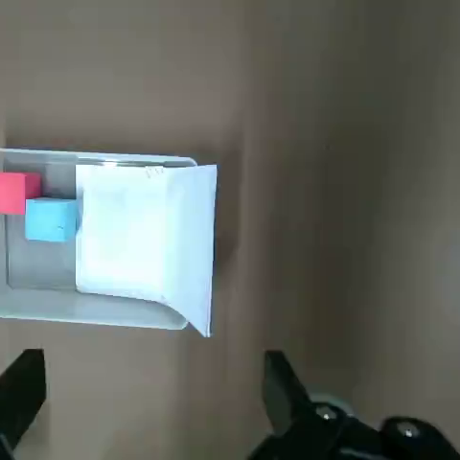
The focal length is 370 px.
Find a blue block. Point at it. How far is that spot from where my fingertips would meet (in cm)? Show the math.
Where the fingertips would meet: at (156, 356), depth ≈ 15.6 cm
Blue block: at (50, 216), depth ≈ 54.5 cm
Ahead = object depth − fingertip depth = 54.5 − 15.6 = 38.9 cm
Right of the fingertips ≈ -17.6 cm
Down from the fingertips ≈ -7.9 cm
Distance = √(ahead² + right² + down²) = √(38.9² + (-17.6)² + (-7.9)²) = 43.4 cm
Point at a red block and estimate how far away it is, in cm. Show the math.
Position in the image: (7, 191)
Opposite edges: (12, 172), (12, 214)
Size in pixels = 214 − 172 = 42 px
True size ≈ 6.0 cm
Depth = focal length × true size / size in pixels = 370 × 6.0 / 42 = 52.9 cm
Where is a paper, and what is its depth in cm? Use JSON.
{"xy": [146, 235], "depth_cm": 60.9}
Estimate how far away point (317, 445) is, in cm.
8.1
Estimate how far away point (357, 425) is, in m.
0.097
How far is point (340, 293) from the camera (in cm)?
61.7
